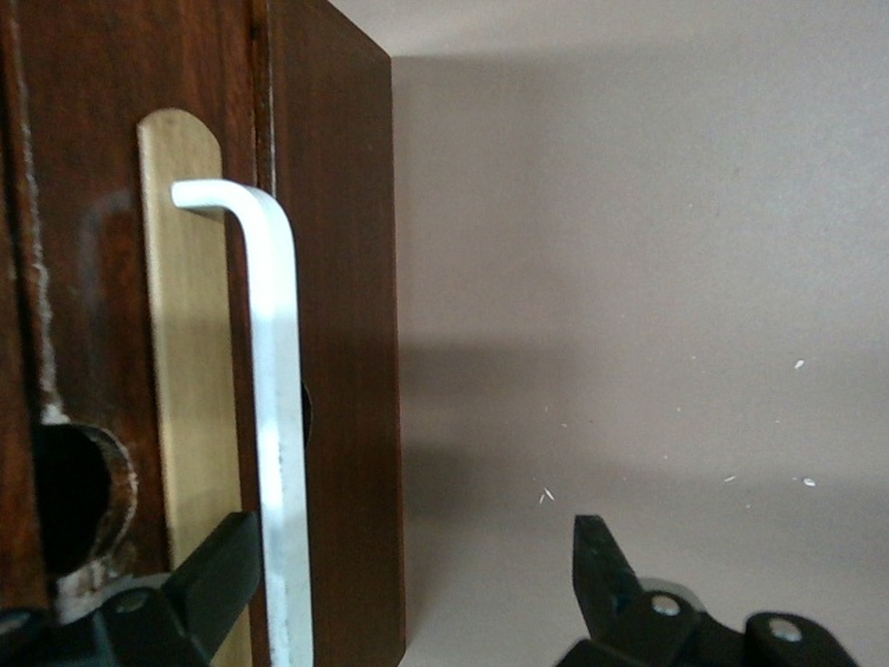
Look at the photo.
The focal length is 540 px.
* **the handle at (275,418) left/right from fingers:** left: 3.8cm
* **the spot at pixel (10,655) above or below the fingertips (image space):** below
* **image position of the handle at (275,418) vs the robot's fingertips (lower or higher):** higher
